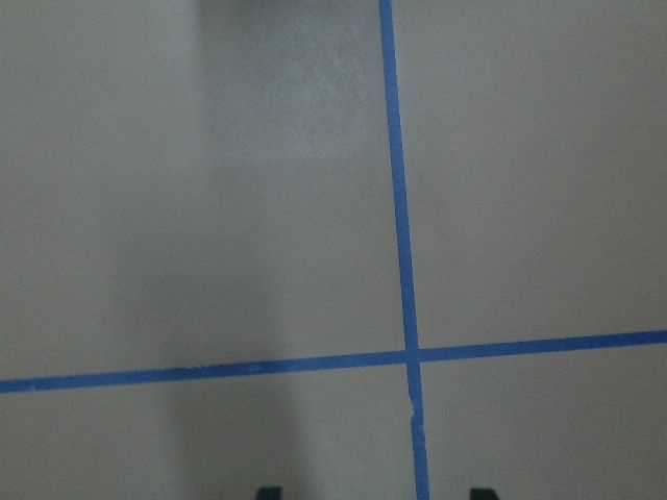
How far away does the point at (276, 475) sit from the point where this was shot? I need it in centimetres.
36 cm

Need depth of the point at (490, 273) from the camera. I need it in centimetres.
37 cm

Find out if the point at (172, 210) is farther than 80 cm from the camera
nope

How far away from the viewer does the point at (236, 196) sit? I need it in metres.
0.37 m

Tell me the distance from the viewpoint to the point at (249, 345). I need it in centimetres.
36 cm

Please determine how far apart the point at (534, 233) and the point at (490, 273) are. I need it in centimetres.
5 cm

